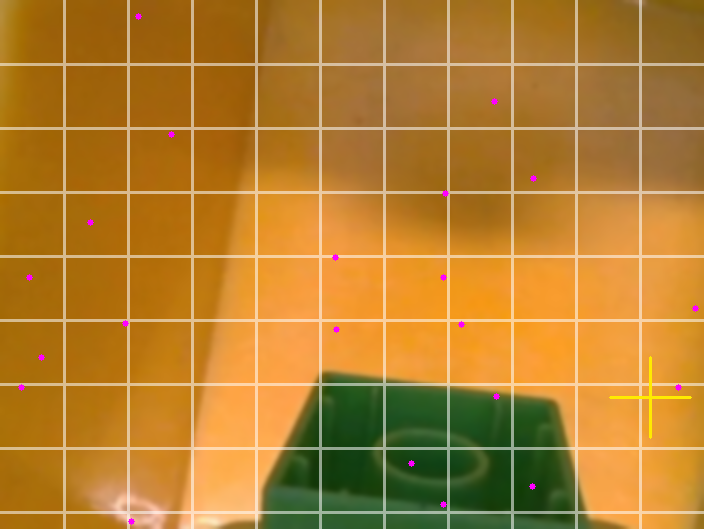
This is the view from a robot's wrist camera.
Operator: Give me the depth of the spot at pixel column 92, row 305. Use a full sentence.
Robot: Along the camera's viewing axis, the spot at pixel column 92, row 305 is 4.2 inches out.
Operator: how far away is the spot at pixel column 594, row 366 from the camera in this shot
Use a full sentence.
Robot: The camera depth at the spot at pixel column 594, row 366 is 5.8 inches.
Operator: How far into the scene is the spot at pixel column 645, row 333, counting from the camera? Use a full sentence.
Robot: The spot at pixel column 645, row 333 appears at a camera distance of 5.7 inches.
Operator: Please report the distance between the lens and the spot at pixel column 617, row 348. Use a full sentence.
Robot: Relative to the camera, the spot at pixel column 617, row 348 sits at a depth of 5.7 inches.
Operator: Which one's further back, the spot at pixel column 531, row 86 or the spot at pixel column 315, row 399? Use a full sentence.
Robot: When the spot at pixel column 531, row 86 and the spot at pixel column 315, row 399 are compared by camera distance, the farther is the spot at pixel column 531, row 86.
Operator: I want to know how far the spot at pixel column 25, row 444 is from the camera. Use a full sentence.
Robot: The spot at pixel column 25, row 444 has a depth from the camera of 3.8 inches.
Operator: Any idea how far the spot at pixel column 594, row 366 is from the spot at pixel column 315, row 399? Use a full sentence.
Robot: The estimated distance from the spot at pixel column 315, row 399 to the spot at pixel column 594, row 366 is 2.6 inches.
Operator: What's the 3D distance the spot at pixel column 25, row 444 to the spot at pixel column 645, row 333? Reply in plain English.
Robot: Straight-line distance, the spot at pixel column 25, row 444 to the spot at pixel column 645, row 333: 4.1 inches.
